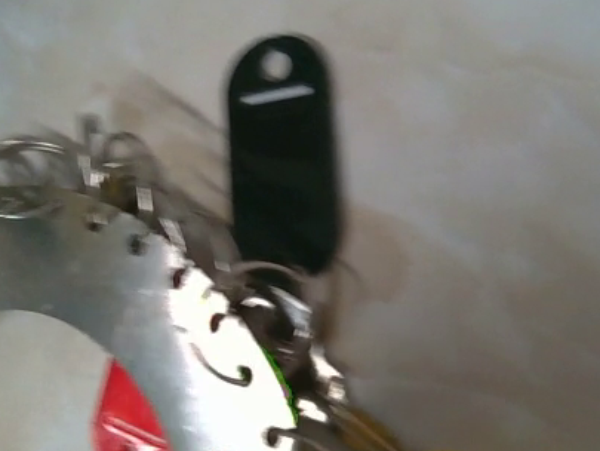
Taking 30cm as the threshold, is the spot at pixel x=48, y=66 beyond it from the camera?
=> no
Distance of the spot at pixel x=597, y=175 from the lens? (in cm)
=> 9.4cm
Depth estimate for the spot at pixel x=371, y=295, please. (in cm)
=> 10.8cm
please estimate depth for the spot at pixel x=597, y=57
(in cm)
=> 9.6cm
